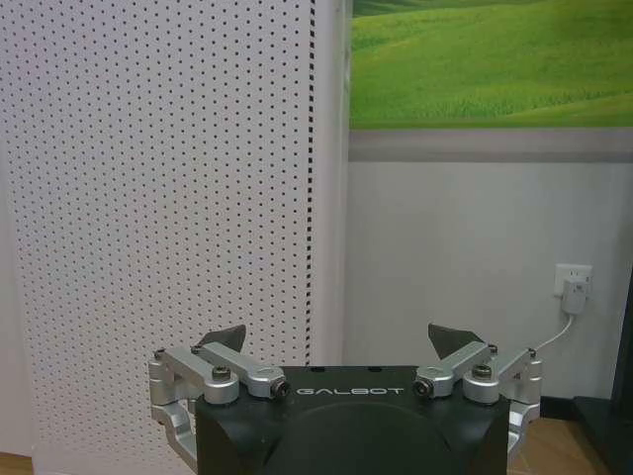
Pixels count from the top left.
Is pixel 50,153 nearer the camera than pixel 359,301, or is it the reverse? pixel 50,153
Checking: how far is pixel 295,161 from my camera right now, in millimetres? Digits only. 546
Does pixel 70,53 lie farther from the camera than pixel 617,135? no
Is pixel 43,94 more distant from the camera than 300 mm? yes
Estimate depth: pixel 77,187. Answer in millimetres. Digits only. 615
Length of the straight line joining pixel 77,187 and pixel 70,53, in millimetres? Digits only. 200
